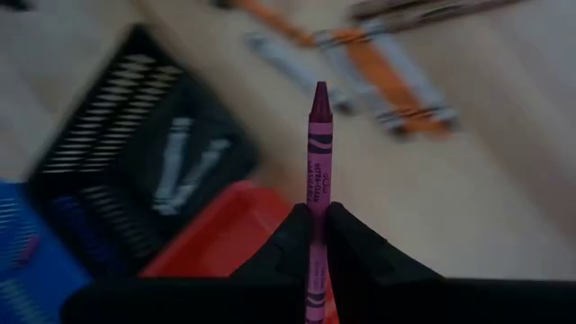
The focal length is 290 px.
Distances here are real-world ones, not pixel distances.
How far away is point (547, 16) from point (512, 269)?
0.498 ft

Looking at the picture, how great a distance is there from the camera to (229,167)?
223mm

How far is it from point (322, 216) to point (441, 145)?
0.130 meters

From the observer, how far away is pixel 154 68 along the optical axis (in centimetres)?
19.8

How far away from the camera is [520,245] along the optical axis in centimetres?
18.2

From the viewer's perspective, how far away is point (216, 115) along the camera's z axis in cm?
22.2

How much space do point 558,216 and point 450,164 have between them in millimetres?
68

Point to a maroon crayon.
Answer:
(318, 144)

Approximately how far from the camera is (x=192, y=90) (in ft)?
0.735

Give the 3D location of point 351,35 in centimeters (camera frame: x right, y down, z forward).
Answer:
(3.9, -8.2, 18.9)

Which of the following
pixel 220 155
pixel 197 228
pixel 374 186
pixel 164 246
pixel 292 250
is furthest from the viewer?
pixel 164 246

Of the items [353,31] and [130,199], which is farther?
[130,199]

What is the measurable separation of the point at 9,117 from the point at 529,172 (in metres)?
0.431

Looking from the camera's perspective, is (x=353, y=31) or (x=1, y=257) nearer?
(x=353, y=31)

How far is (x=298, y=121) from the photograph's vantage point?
0.681 ft

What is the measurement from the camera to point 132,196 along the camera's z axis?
9.93 inches

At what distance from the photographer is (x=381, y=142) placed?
0.195m

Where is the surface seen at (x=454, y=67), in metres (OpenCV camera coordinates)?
(0.100, -0.059, 0.178)
